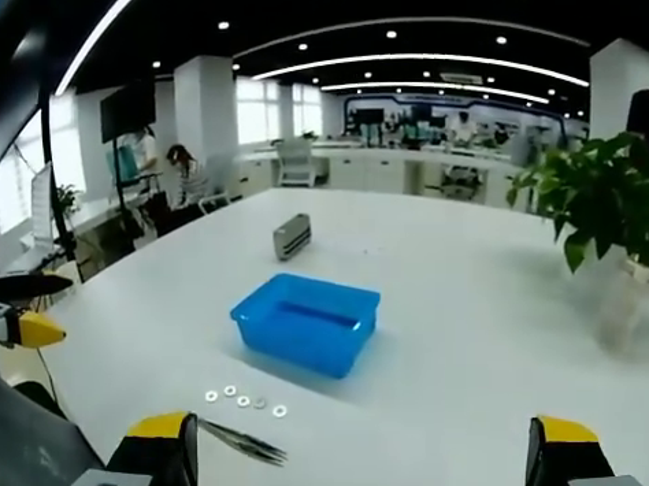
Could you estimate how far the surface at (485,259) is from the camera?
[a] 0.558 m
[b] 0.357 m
a
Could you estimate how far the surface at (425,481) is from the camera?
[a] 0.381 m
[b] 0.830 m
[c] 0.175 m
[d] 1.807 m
c
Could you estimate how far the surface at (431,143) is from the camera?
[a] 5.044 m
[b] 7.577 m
a
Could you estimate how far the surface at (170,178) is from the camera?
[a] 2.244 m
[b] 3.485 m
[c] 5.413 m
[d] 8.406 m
a
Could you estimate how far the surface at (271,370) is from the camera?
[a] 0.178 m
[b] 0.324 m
b
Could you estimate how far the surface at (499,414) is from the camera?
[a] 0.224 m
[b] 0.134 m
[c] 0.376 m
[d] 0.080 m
a
